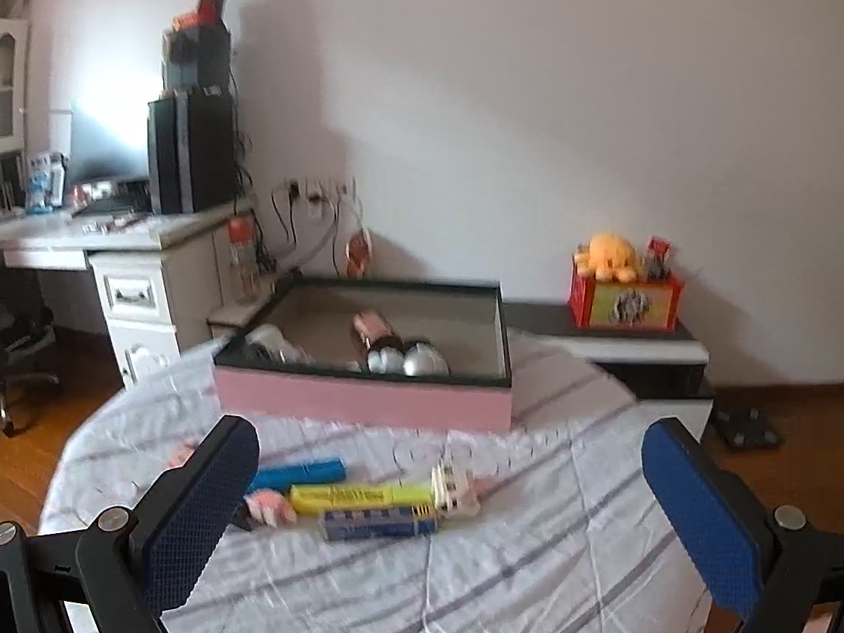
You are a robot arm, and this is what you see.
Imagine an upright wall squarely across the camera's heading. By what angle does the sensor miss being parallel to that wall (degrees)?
approx. 24°
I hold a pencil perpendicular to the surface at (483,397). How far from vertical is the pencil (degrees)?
approx. 87°
